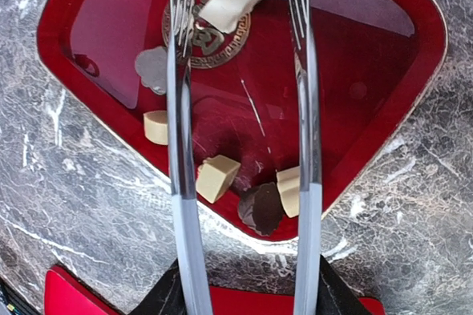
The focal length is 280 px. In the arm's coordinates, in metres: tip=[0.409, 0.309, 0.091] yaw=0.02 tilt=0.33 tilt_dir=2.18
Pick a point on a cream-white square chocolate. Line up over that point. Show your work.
Cream-white square chocolate: at (218, 171)
Where the gripper would land: (268, 208)
Gap right in the picture: about -0.026 m
Gap up in the picture: about 0.022 m
Picture right, in the arm's axes = (cos(yaw), sin(yaw)) = (cos(0.02), sin(0.02)) = (1.000, 0.020)
Picture up, in the arm's axes = (-sin(yaw), cos(yaw)) = (-0.020, 1.000)
Move = gap right * picture right + gap up * picture up = -0.026 * (1.000, 0.020) + 0.022 * (-0.020, 1.000) = (-0.026, 0.021) m
Goal = tip + move = (0.409, 0.309) + (-0.026, 0.021) = (0.383, 0.330) m
Distance to move = sqrt((-0.026)^2 + 0.021^2) = 0.033 m
Lined up before moving (within 0.02 m)? 0.033 >= 0.02, so no
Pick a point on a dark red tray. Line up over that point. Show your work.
Dark red tray: at (380, 27)
Where the gripper would land: (268, 208)
Gap right in the picture: about 0.061 m
Gap up in the picture: about 0.099 m
Picture right, in the arm's axes = (cos(yaw), sin(yaw)) = (cos(0.02), sin(0.02)) = (1.000, 0.020)
Picture up, in the arm's axes = (-sin(yaw), cos(yaw)) = (-0.020, 1.000)
Move = gap right * picture right + gap up * picture up = 0.061 * (1.000, 0.020) + 0.099 * (-0.020, 1.000) = (0.059, 0.100) m
Goal = tip + move = (0.409, 0.309) + (0.059, 0.100) = (0.468, 0.409) m
Distance to move = sqrt(0.059^2 + 0.100^2) = 0.116 m
Lined up before moving (within 0.02 m)? 0.116 >= 0.02, so no
